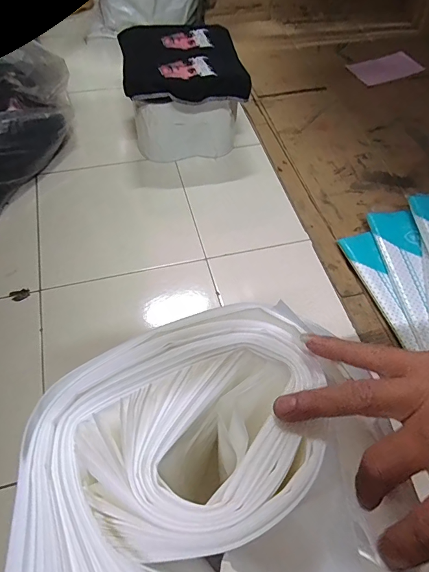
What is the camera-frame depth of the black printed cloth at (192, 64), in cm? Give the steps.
Edge pixels: (123, 77), (250, 75)
Real size parallel to the image plane ~ 25.5 cm
Apparent size = sqrt((250 - 123)**2 + (77 - 75)**2) = 127 px
Focal length ~ 380 px
Depth = focal length * real size / apparent size = 380 * 25.5 / 127 = 76.3 cm
